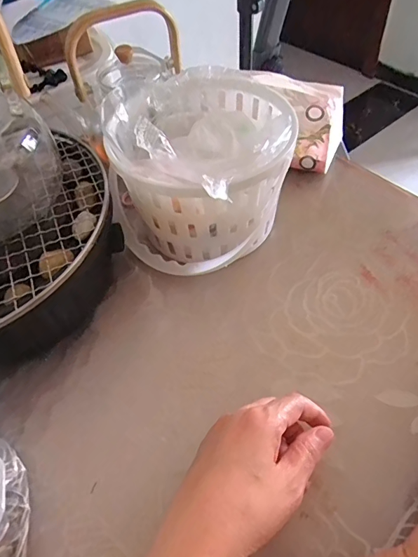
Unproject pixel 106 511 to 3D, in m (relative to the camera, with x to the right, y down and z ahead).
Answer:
(-0.074, 0.168, 0.301)

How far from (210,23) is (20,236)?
806 mm

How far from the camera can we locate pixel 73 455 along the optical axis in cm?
32.9

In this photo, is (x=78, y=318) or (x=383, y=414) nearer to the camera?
(x=383, y=414)

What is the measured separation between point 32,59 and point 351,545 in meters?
0.60

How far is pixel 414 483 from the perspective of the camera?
29.9 centimetres

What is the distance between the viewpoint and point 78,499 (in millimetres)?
307

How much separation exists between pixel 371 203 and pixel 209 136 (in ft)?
0.67

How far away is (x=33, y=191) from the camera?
0.38m

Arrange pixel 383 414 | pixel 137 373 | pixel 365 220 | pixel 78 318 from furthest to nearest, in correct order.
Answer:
pixel 365 220
pixel 78 318
pixel 137 373
pixel 383 414

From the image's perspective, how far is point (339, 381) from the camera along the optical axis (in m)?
0.35

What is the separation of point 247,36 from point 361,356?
1.493 feet

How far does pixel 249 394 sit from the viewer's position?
34.7 cm

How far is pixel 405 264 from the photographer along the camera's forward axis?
16.61 inches

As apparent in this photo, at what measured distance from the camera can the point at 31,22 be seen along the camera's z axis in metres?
0.49

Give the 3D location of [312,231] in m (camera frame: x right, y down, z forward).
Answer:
(0.116, -0.053, 0.467)

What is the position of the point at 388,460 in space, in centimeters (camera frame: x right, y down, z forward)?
(13.5, 13.6, 31.1)

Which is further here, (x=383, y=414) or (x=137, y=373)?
(x=137, y=373)

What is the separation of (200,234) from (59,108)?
0.26m

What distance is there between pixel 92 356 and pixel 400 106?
77.60 inches

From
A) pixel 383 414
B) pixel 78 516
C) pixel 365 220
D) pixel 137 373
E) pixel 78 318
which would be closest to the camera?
pixel 78 516

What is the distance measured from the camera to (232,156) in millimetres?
420

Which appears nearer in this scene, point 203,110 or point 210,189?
point 210,189
